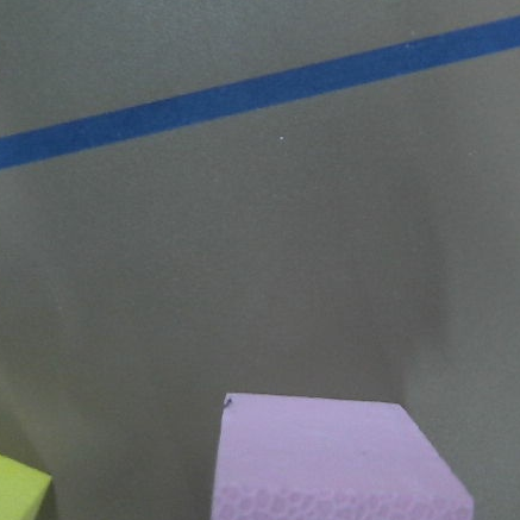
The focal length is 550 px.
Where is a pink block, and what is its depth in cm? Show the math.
Location: (308, 467)
Opposite edges: (217, 464), (445, 464)
Size in the image = 445 - 217 = 228 px
True size ≈ 5.9 cm
Depth = focal length × true size / size in the image = 550 × 5.9 / 228 = 14.2 cm
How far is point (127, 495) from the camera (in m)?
0.189
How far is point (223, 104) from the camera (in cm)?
18.1
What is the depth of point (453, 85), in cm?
18.3
